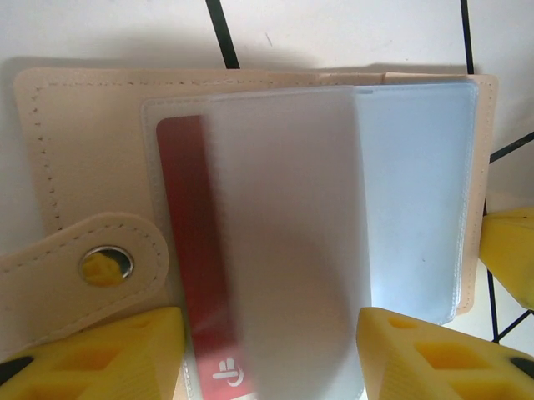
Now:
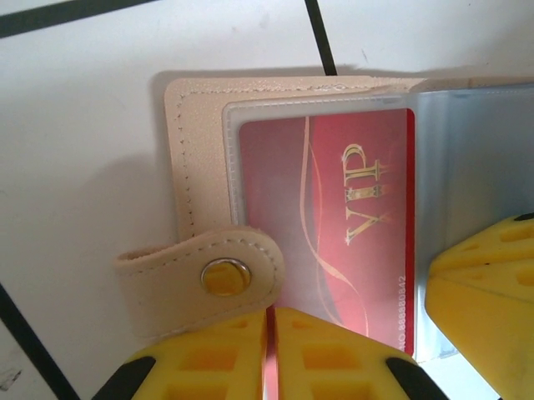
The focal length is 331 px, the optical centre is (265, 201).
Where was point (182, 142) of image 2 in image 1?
[41, 139]
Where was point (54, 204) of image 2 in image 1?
out of view
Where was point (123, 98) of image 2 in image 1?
out of view
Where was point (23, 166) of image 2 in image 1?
out of view
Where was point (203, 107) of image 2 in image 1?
[66, 100]
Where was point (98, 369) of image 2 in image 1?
out of view
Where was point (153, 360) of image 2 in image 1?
on the gripper
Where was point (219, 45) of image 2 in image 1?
[83, 28]
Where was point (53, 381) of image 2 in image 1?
out of view
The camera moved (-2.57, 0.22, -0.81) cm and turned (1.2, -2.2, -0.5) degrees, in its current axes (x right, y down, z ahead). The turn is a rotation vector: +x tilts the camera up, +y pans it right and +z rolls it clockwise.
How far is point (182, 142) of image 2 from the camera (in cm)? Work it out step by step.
Match in image 1: (41, 139)
Lens distortion: small
Without the rotation = (41, 139) rotated by (-1.2, 2.2, 0.5) degrees = (60, 146)
Disparity in x = 60 − 182 = -122 px
Pixels from centre = 60 − 265 = -205 px
Depth = (focal length × move right − pixels from centre × move ahead) / disparity = (331 × (-2.57) − (-205) × (-0.81)) / (-122) = (-850.67 − 166.05) / (-122) = -1016.72 / (-122) = 8.3 cm
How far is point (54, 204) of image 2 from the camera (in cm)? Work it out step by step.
Match in image 1: out of view, so can't triangulate
Depth ≈ 7.5 cm
